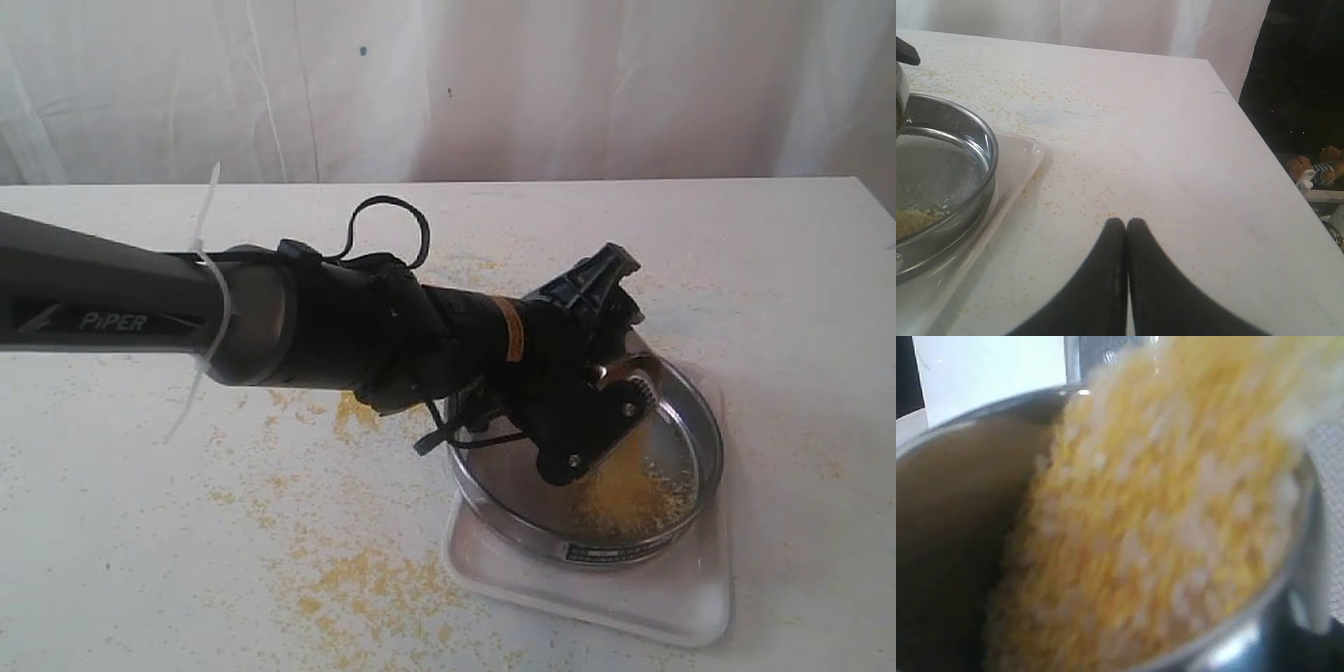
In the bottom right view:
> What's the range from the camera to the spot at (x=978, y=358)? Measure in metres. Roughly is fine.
0.38 metres.
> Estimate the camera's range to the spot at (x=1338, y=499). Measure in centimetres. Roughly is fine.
17 centimetres.
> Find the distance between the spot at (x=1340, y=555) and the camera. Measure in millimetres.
174 millimetres.
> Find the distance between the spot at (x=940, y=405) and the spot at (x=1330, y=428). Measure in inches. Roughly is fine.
18 inches.
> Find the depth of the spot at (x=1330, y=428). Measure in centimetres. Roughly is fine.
16 centimetres.
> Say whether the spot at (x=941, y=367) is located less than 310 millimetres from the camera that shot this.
Nope.
